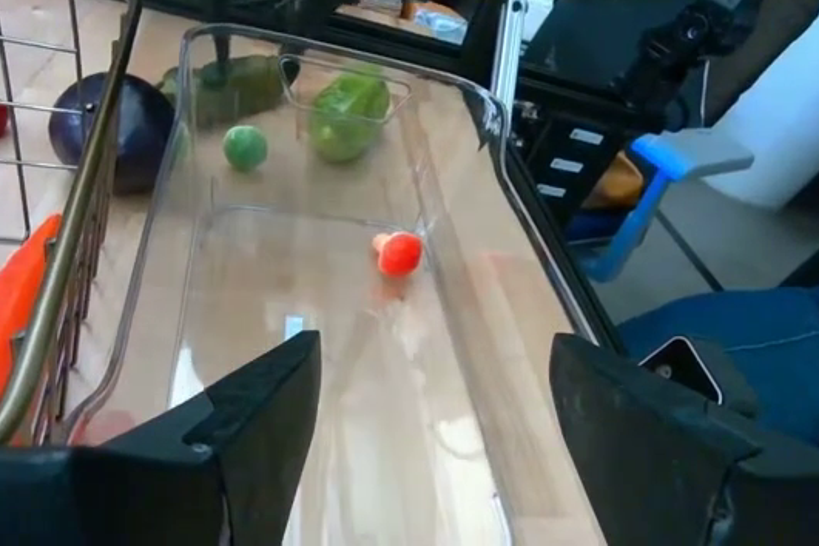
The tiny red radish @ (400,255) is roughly 26 mm across.
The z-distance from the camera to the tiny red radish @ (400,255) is 300 mm.
